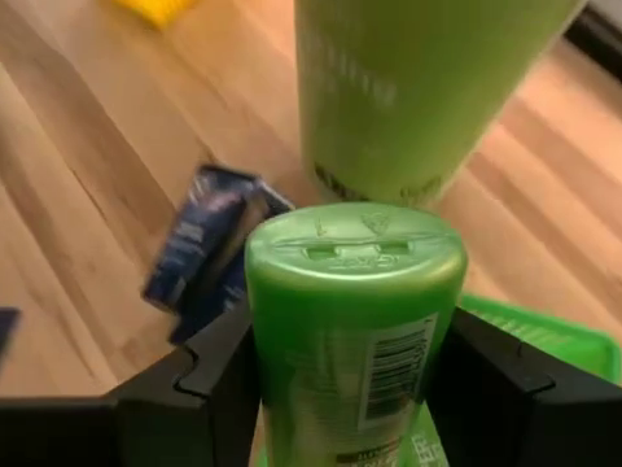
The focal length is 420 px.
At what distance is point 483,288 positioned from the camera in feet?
0.88

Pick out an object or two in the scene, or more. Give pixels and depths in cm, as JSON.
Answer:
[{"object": "small green bottle", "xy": [354, 326], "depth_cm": 6.5}]

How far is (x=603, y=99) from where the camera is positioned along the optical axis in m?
0.31

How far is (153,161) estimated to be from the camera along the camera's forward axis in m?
0.29

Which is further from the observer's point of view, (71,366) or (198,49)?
(198,49)

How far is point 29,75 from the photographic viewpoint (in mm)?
316

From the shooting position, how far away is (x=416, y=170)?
207 millimetres

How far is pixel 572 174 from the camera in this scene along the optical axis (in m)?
0.29

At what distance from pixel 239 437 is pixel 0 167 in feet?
1.02

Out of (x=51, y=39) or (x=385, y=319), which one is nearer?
(x=385, y=319)

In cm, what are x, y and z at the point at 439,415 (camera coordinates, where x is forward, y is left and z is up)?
(8.6, -2.7, -3.7)

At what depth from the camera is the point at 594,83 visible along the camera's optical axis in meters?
0.32

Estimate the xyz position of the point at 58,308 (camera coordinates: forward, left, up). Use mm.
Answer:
(260, 161, -47)

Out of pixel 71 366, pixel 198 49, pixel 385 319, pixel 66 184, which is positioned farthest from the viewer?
pixel 198 49

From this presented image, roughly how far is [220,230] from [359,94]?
0.13 m

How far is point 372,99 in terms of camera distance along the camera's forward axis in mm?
163

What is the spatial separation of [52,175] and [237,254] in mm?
151

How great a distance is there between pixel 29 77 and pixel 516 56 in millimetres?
343
